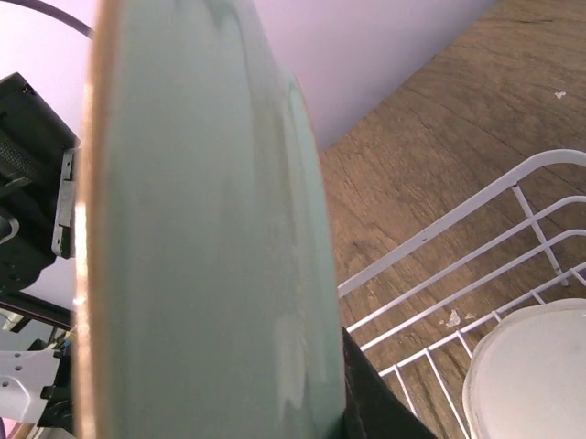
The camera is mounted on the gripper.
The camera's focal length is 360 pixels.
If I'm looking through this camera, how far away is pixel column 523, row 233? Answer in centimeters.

The estimated depth of pixel column 523, row 233 from the camera is 30.0 cm.

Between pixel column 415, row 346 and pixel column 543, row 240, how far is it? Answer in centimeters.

In the real scene, pixel column 543, row 240 and pixel column 415, row 346 are separated by 13.6 cm, point to point.

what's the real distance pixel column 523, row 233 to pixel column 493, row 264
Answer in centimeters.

Measured point to point, pixel column 523, row 233 and pixel column 493, row 264 are 3.6 cm apart.

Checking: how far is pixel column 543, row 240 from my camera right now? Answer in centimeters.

As far as I can tell, pixel column 543, row 240 is 23.7 cm from the camera.

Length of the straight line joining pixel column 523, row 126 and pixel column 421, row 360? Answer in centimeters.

A string stretched from pixel column 523, row 126 to pixel column 421, row 360 would measure 25.2 cm.

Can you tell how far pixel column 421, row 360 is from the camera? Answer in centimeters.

Pixel column 421, row 360 is at a depth of 30.0 cm.

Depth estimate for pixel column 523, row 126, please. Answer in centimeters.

From the lens, pixel column 523, row 126 is about 35.6 cm away.

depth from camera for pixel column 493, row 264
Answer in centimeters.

The distance from the camera to pixel column 493, row 264 comes out to 30.3 cm.

